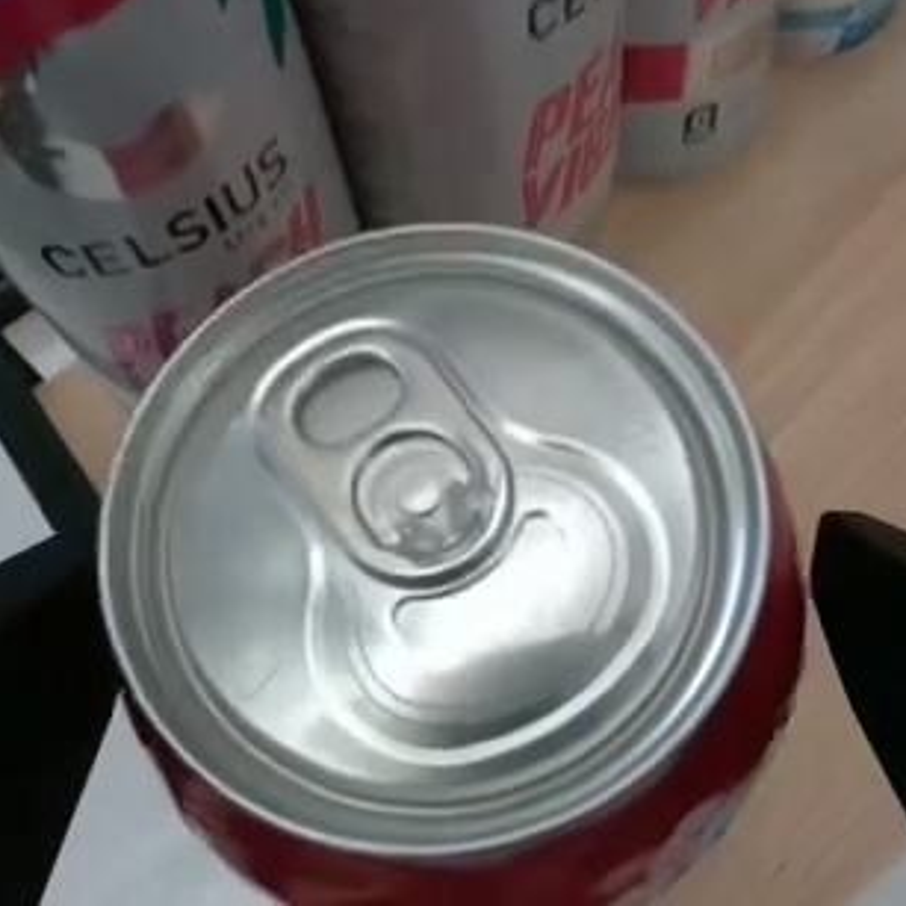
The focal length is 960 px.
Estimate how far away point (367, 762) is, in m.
0.072
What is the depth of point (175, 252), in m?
0.129
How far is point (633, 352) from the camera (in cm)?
8.1
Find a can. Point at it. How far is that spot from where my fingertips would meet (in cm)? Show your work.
Where the fingertips would meet: at (469, 551), depth ≈ 11.0 cm
Can: at (453, 594), depth ≈ 7.5 cm
Ahead = object depth − fingertip depth = 7.5 − 11.0 = -3.5 cm
Right of the fingertips ≈ -0.4 cm
Down from the fingertips ≈ -0.3 cm
Distance = √(ahead² + right² + down²) = √((-3.5)² + (-0.4)² + (-0.3)²) = 3.5 cm
